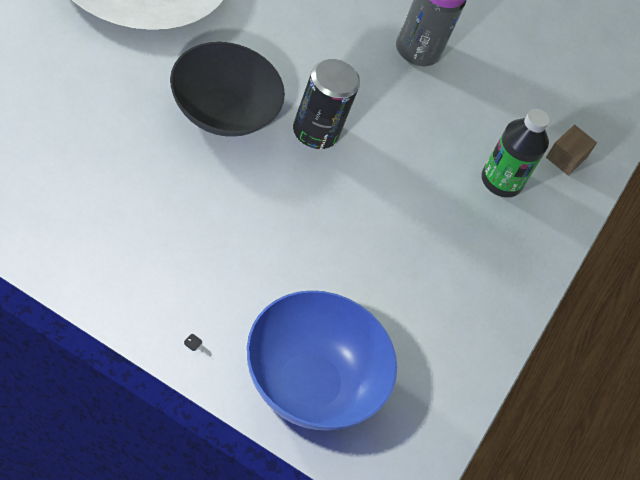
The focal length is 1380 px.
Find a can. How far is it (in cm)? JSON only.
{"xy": [326, 103], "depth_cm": 180.6}
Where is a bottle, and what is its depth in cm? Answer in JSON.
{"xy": [516, 154], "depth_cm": 184.7}
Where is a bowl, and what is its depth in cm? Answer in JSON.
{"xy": [227, 88], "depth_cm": 190.8}
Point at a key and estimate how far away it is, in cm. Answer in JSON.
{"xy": [196, 344], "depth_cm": 167.8}
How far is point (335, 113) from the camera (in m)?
1.823
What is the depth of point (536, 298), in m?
1.840
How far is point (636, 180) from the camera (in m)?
3.181
